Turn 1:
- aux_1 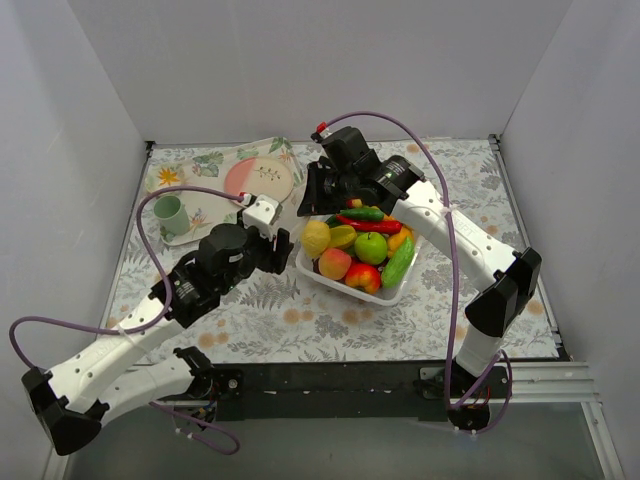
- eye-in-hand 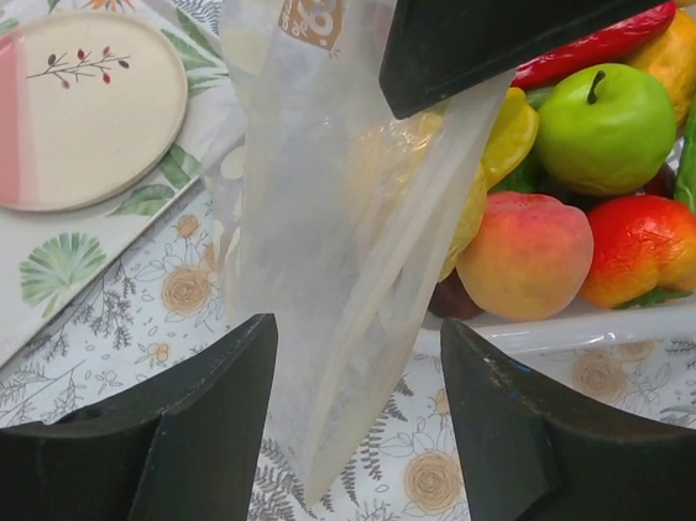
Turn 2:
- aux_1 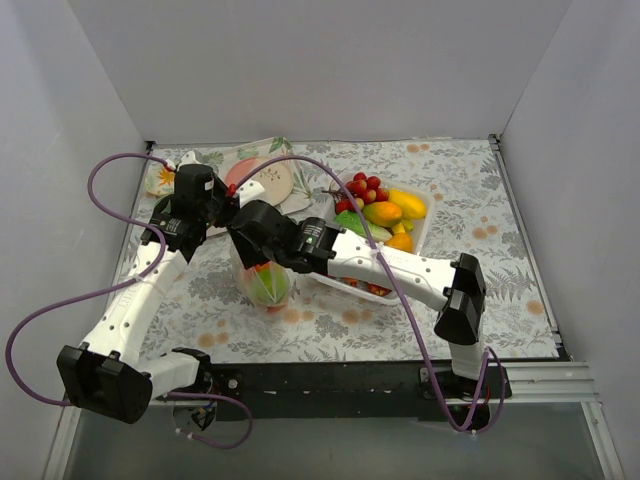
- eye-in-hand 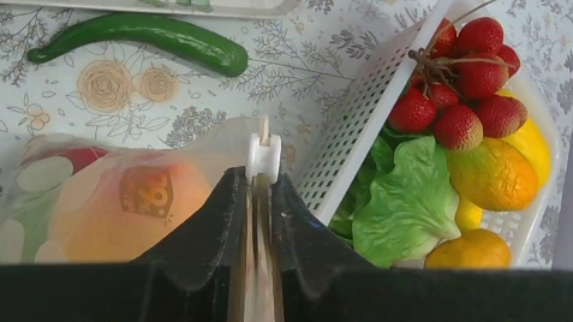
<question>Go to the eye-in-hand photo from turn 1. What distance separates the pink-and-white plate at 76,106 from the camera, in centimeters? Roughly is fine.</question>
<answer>42 cm</answer>
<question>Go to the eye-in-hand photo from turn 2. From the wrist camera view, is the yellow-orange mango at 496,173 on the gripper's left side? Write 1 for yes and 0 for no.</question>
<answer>0</answer>
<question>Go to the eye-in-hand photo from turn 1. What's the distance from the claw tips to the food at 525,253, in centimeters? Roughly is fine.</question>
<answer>14 cm</answer>
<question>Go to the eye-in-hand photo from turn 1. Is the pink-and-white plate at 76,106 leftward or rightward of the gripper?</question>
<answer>left</answer>
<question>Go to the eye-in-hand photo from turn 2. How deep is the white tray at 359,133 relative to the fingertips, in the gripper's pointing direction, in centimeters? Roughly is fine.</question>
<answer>15 cm</answer>
